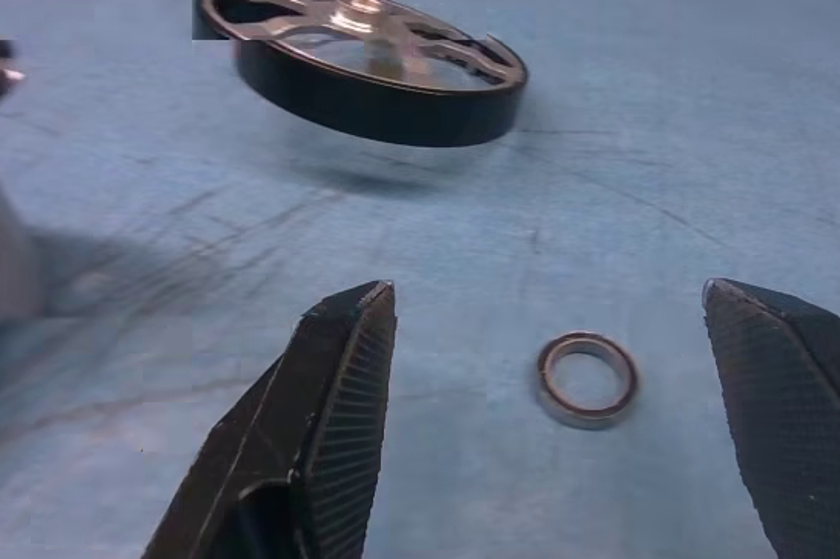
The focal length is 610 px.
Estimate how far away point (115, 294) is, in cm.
14.0
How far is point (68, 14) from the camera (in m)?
0.240
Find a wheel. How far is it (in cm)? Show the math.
Position in the image: (297, 37)
Edges: (193, 12), (517, 113)
Size in pixels = sqrt((517 - 193)**2 + (113 - 12)**2) = 339 px
Real size ~ 8.9 cm
Depth = focal length * real size / size in pixels = 610 * 8.9 / 339 = 16.0 cm
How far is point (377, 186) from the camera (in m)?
0.177
